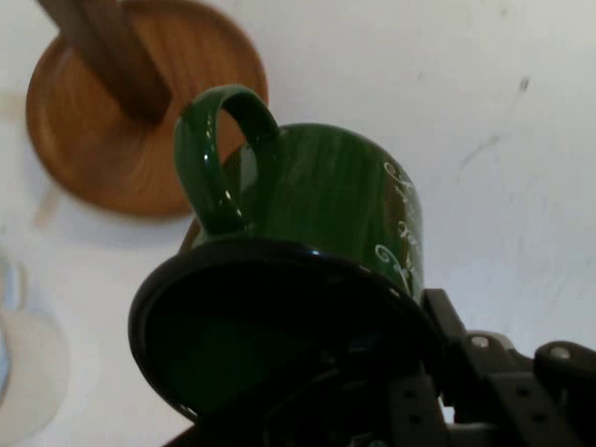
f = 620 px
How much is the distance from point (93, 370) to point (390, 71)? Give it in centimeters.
Approx. 25.6 centimeters.
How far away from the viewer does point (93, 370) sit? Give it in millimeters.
Approx. 362 millimeters.
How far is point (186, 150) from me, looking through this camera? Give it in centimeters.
Approx. 13.4 centimeters.
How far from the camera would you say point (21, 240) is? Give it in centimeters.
Approx. 38.5 centimeters.
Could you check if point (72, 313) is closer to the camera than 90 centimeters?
Yes.
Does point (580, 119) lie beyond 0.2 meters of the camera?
Yes.
